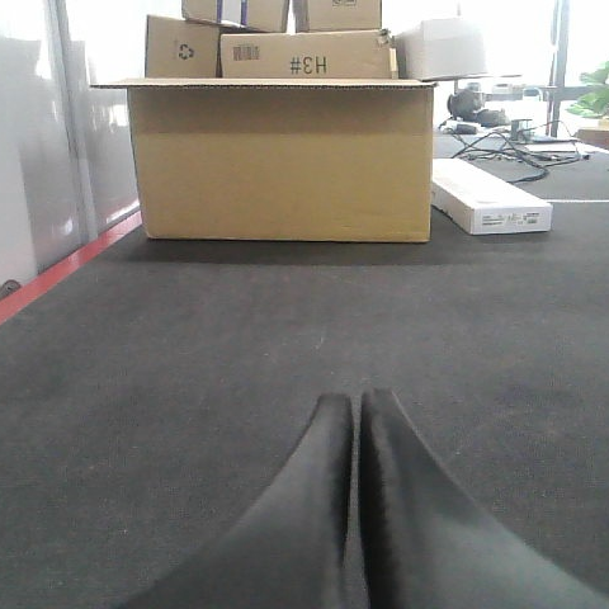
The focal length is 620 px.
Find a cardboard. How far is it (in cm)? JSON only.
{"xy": [242, 159], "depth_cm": 95.5}
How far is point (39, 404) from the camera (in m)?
0.519
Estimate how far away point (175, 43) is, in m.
0.956
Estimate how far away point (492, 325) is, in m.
0.670
